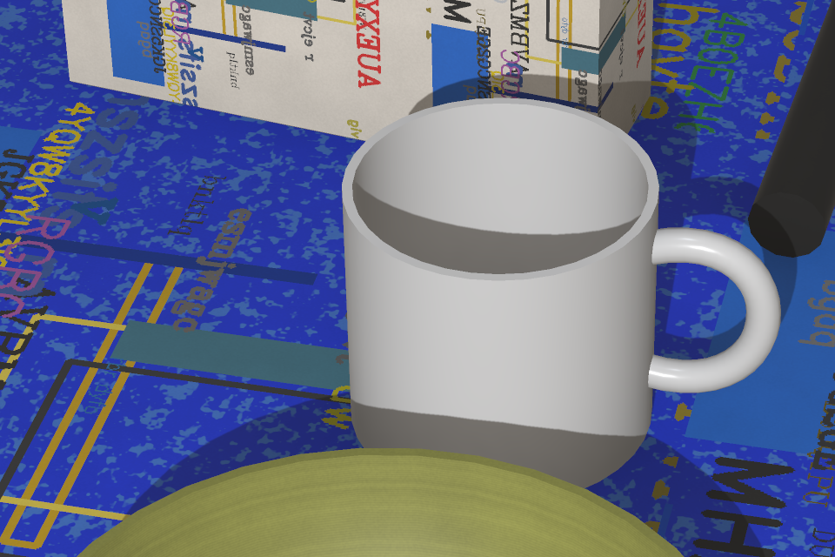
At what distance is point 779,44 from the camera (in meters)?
1.12

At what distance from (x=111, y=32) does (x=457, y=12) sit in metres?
0.13

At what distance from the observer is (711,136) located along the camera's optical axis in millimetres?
1076

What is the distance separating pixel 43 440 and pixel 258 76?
17.9cm

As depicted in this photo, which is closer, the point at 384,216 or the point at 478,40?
the point at 384,216

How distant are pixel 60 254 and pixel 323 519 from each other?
206 millimetres

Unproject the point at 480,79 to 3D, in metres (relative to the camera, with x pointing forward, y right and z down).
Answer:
(1.044, 0.021, -0.065)

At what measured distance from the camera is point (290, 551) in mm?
858

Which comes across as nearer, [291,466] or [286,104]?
[291,466]

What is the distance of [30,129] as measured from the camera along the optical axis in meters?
1.09

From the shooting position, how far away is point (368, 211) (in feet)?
3.09

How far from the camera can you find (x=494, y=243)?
97.9cm

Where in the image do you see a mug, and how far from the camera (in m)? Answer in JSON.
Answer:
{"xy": [528, 335], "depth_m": 0.891}

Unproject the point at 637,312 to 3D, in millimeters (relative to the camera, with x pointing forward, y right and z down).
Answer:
(912, 63, 10)

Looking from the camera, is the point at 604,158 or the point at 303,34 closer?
the point at 604,158

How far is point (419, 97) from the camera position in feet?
3.47

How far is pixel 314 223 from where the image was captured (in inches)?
40.96

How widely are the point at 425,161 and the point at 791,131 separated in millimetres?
144
